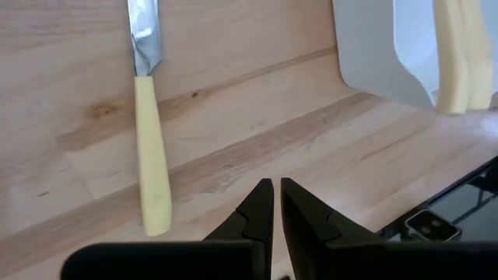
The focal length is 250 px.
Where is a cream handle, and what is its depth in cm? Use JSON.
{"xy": [152, 167], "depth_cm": 16.5}
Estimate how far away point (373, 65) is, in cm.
17.4
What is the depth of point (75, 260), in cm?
3.6
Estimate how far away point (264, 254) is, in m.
0.053
